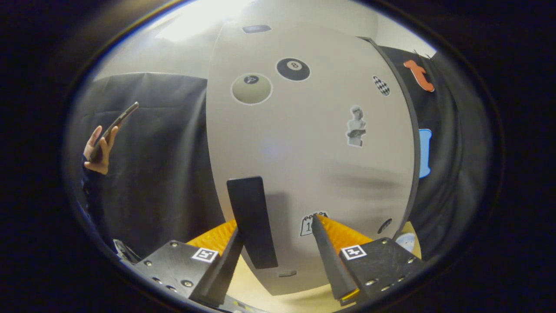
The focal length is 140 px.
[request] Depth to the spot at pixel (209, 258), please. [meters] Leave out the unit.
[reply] 0.054
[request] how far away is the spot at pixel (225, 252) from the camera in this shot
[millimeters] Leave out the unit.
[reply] 68
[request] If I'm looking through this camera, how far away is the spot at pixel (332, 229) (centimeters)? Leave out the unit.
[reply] 9.9
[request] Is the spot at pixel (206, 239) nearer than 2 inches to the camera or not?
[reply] No.
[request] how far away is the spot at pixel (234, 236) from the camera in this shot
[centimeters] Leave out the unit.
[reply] 9.1
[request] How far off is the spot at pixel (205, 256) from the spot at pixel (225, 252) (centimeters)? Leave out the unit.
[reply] 1.6
